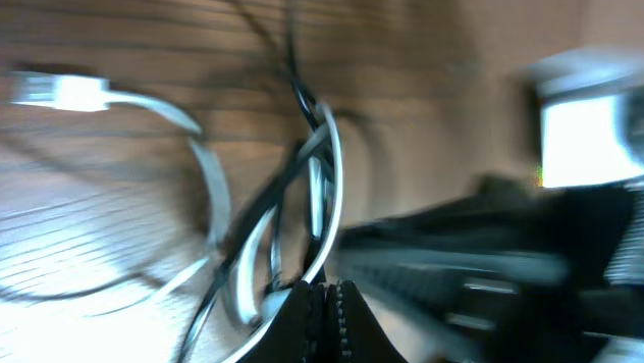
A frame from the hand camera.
[request] what depth is point [595, 79] at
Report lengths in millimeters.
[reply] 99 millimetres
[request] is point [204, 43] behind point [467, 22] depth-wise
Return a boolean.
[reply] false
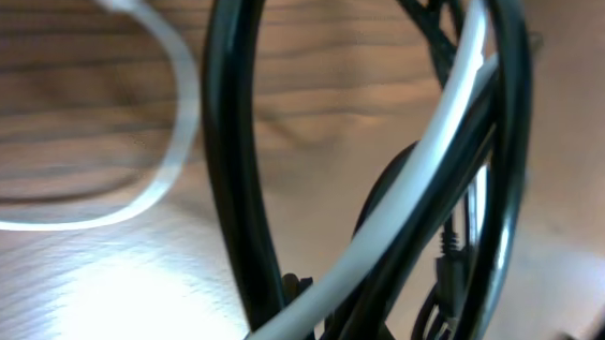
[request] what depth is point [311, 240] at
Report lengths in millimeters.
[reply] 216 millimetres
[request] is point [588, 14] behind point [97, 270] depth-wise
Return a boolean.
[reply] true
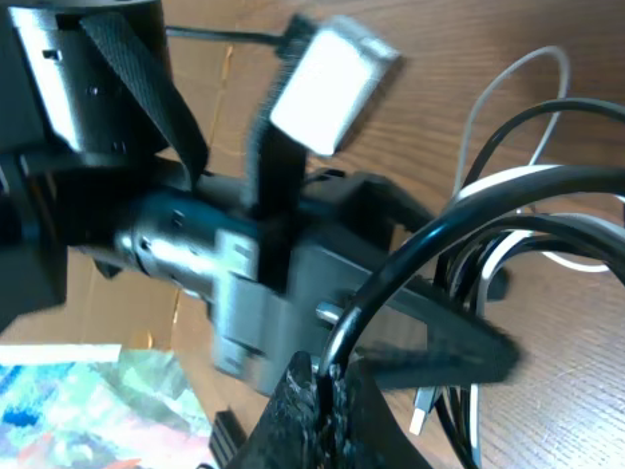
[request] what depth is point [490, 36] at
Report lengths in millimeters.
[reply] 351 millimetres
[request] is point [323, 239] behind point [590, 156] depth-wise
Return a boolean.
[reply] false
